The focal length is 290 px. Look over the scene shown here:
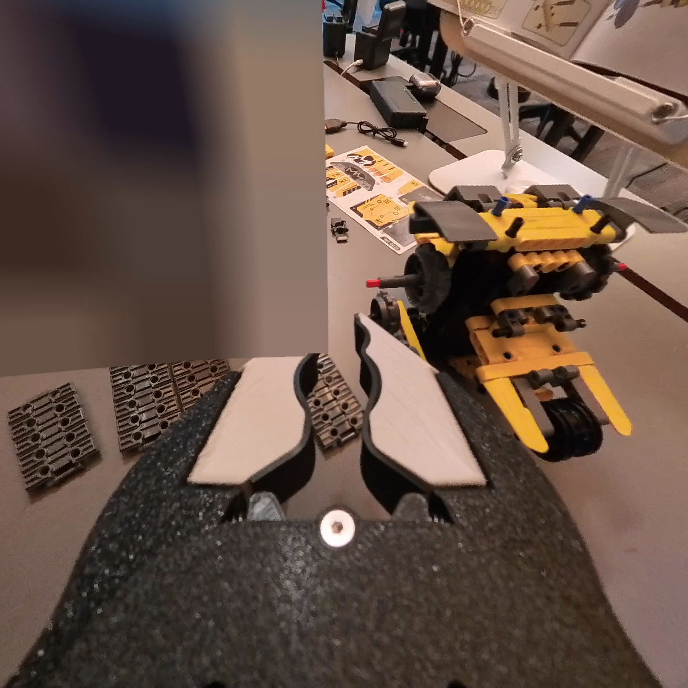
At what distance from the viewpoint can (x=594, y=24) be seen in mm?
213

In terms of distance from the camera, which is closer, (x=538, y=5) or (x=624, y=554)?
(x=624, y=554)

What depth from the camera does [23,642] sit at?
0.141m

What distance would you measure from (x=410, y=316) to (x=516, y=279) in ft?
0.310

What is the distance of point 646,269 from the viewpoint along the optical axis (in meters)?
0.321

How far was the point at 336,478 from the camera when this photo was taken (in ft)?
0.620

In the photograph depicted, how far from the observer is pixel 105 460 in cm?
18.5

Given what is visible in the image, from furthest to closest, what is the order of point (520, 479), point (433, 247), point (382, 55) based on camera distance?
point (382, 55) → point (433, 247) → point (520, 479)

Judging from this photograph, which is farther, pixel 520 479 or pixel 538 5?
pixel 538 5

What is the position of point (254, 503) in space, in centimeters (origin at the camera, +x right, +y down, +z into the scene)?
(-1.8, 3.3, 6.0)

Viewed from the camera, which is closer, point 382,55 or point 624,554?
point 624,554

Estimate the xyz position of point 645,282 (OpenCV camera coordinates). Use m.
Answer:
(0.324, -0.066, 0.310)

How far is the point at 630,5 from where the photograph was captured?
19.0 cm

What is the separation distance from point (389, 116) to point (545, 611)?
1.879 feet

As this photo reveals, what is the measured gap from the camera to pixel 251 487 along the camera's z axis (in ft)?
0.207

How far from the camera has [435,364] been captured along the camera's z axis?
239mm

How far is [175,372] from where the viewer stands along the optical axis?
21.3 centimetres

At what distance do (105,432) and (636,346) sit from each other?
434mm

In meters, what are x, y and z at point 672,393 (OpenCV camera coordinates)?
(0.272, 0.041, 0.239)

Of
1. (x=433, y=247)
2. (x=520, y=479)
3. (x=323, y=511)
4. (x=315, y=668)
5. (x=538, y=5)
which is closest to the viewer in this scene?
(x=315, y=668)

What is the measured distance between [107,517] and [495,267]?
174 millimetres

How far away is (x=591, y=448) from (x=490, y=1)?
0.378m

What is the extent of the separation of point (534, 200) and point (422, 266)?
0.077 meters
